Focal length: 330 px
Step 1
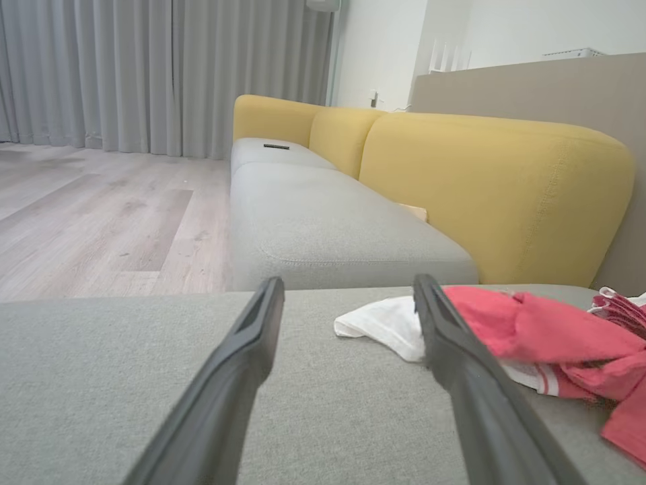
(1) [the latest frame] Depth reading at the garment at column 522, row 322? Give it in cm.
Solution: It's 27.8 centimeters away.
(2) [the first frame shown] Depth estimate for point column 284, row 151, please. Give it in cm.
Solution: Close to 196.6 centimeters.
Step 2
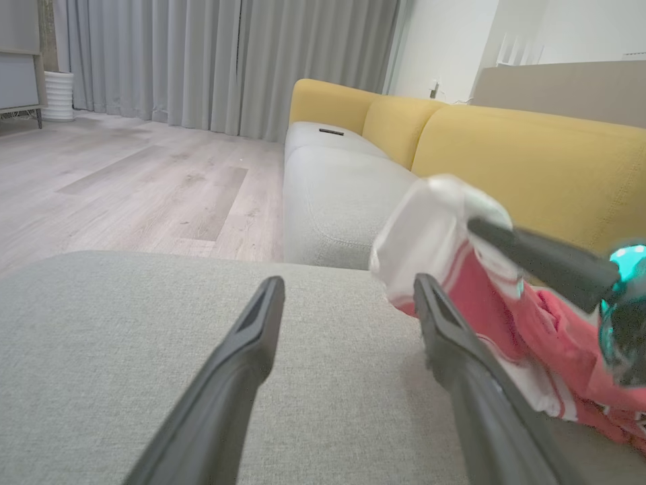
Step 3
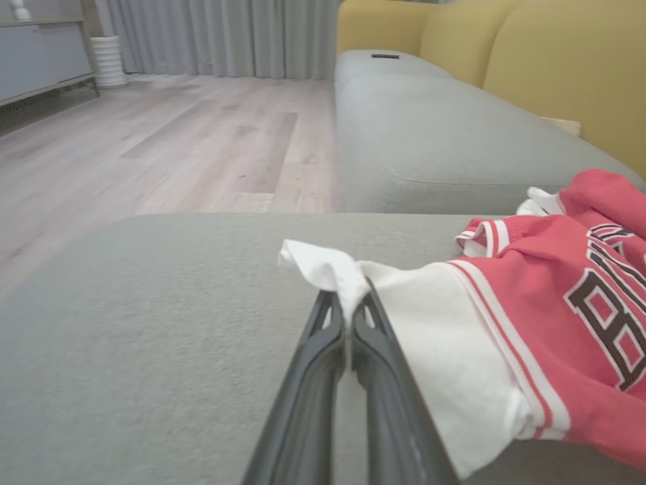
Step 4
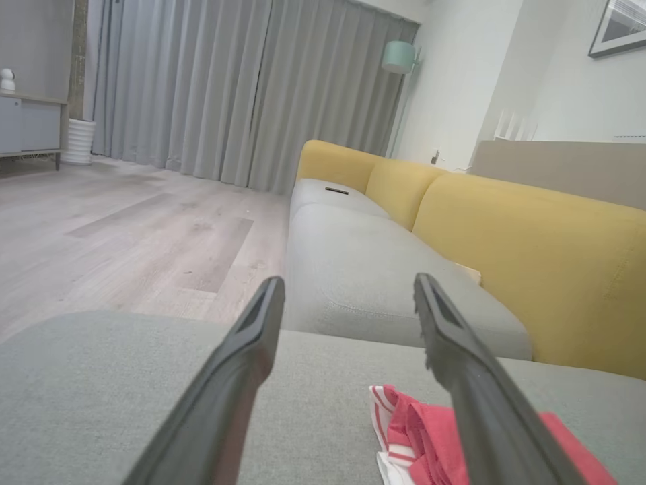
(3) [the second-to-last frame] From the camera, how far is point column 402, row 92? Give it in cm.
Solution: Close to 100.4 centimeters.
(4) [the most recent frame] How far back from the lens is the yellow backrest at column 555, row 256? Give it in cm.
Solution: Close to 79.0 centimeters.
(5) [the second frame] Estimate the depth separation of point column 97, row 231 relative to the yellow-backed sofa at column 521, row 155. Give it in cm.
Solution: 29.8 centimeters more distance.
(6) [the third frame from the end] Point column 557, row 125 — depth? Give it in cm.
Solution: It's about 84.7 centimeters away.
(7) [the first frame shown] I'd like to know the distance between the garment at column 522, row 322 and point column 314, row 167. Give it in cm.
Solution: I'd say 138.0 centimeters.
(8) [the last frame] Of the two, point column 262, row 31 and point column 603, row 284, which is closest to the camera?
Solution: Point column 603, row 284 sits closer.
